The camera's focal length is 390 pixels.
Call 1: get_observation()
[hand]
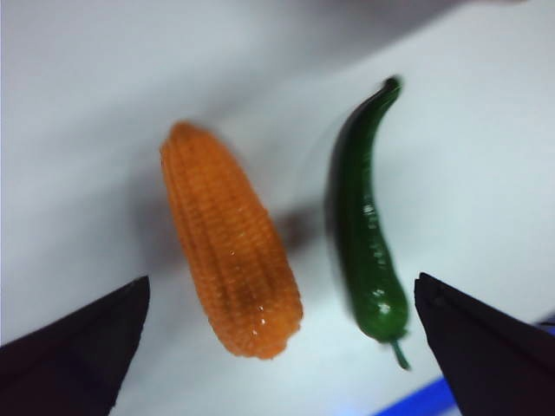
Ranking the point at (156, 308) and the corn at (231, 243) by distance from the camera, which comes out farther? The point at (156, 308)
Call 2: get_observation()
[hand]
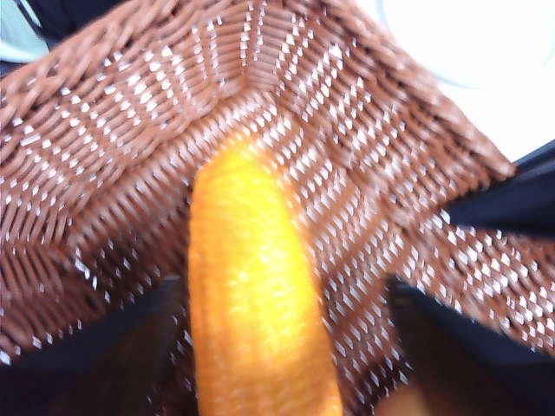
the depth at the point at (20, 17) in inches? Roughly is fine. 10 inches
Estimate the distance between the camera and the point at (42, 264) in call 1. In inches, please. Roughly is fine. 9 inches
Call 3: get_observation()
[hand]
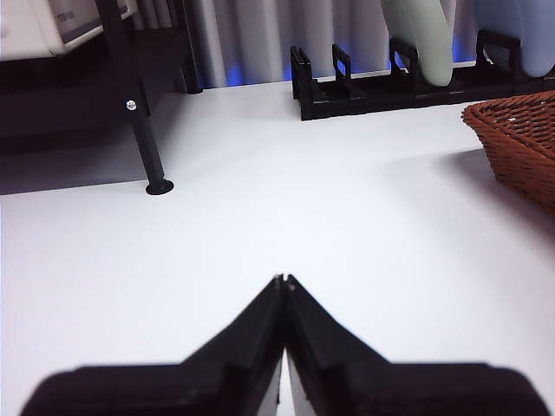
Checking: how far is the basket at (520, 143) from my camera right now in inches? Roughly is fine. 12 inches
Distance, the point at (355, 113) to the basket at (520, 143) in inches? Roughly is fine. 11 inches
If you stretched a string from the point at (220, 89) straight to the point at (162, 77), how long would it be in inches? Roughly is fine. 11 inches
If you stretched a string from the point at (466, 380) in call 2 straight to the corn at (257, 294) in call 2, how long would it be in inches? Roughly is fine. 3 inches
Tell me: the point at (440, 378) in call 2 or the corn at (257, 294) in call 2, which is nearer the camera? The point at (440, 378) in call 2
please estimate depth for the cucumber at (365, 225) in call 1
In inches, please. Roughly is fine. 9 inches
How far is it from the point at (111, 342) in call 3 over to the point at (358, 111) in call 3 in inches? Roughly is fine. 17 inches
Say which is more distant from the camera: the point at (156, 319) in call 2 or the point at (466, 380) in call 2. The point at (156, 319) in call 2
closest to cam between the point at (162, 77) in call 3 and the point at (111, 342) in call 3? The point at (111, 342) in call 3
